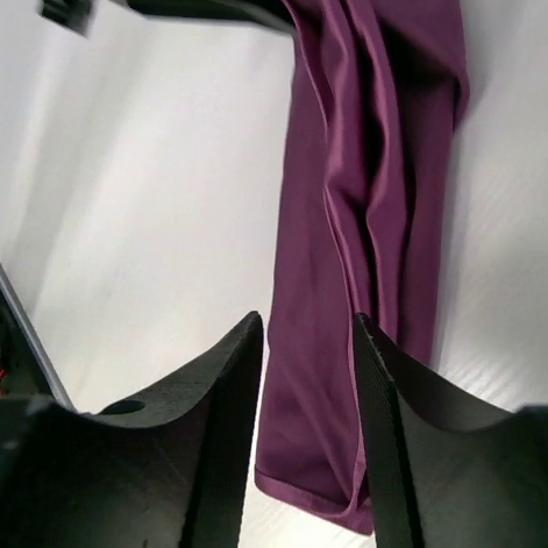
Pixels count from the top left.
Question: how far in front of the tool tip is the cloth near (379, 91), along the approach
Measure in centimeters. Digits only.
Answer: 7.9

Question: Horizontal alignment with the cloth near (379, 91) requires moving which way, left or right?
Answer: right

